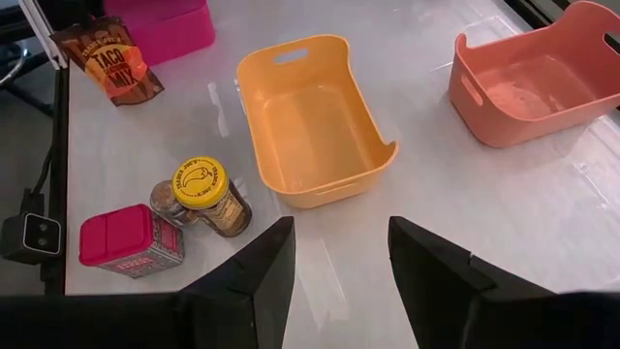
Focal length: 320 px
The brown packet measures 7.1 centimeters across.
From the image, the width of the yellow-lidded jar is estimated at 4.3 centimeters.
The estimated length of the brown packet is 11.2 centimeters.
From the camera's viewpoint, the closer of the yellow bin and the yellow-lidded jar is the yellow-lidded jar.
